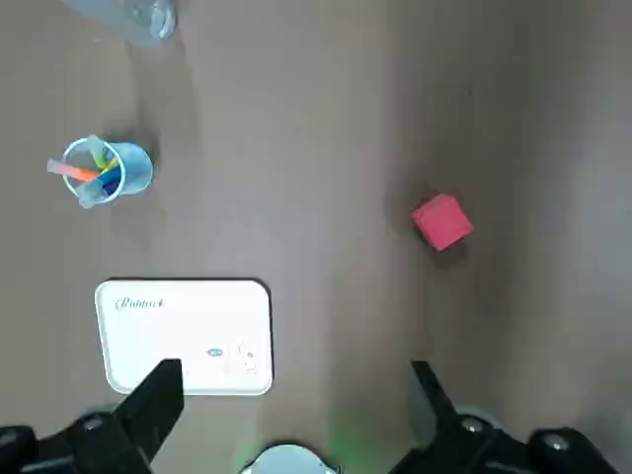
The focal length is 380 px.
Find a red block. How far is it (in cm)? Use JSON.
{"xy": [441, 221], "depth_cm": 56.0}
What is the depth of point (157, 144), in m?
0.61
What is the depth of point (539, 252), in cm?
63.3
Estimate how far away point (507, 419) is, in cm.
70.4
